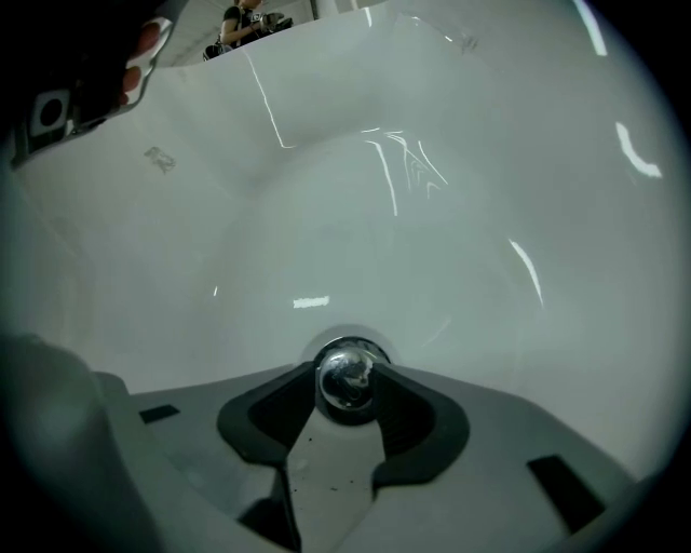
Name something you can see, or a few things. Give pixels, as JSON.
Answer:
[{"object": "bathtub", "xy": [355, 194]}, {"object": "chrome drain stopper", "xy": [347, 372]}]

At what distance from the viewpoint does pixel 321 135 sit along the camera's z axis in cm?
39.5
